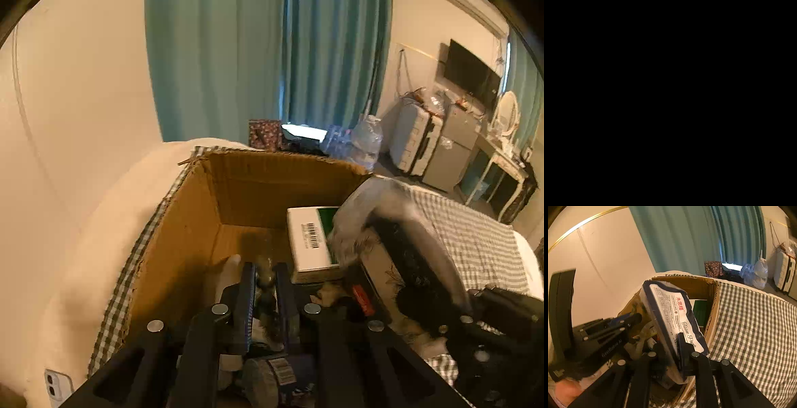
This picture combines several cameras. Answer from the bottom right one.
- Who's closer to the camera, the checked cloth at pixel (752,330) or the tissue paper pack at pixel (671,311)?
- the tissue paper pack
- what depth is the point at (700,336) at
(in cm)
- approx. 12.9 cm
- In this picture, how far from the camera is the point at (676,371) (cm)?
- approx. 8.5 cm
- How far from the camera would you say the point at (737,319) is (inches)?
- approx. 10.2 in
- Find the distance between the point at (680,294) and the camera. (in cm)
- approx. 14.4 cm
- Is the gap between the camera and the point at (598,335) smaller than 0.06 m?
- no
